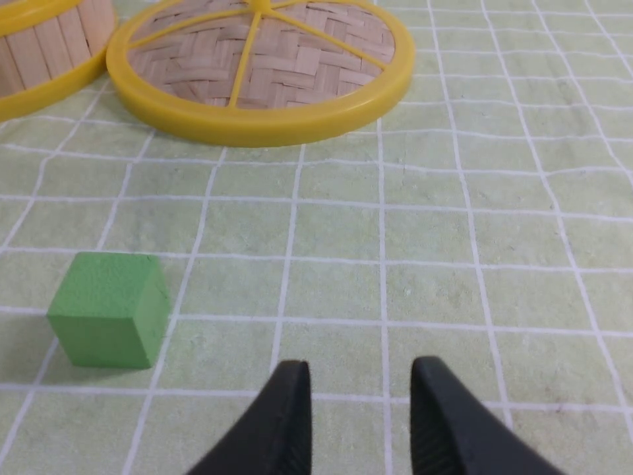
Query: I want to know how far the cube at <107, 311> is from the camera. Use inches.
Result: 9.2
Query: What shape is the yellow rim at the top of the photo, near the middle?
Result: The yellow rim is round, like a ring.
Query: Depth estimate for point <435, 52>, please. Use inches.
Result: 18.2
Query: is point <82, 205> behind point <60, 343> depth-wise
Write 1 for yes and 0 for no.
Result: 1
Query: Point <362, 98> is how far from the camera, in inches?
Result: 15.1
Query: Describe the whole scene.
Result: A green block sits on a pale green surface marked with a grid of white lines. Behind it are round woven pieces with thick yellow rims, one of them only partly in view at the top left. Two dark gripper fingers reach in from the bottom edge.
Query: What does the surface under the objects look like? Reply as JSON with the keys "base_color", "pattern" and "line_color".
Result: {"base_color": "pale green", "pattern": "grid", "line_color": "white"}
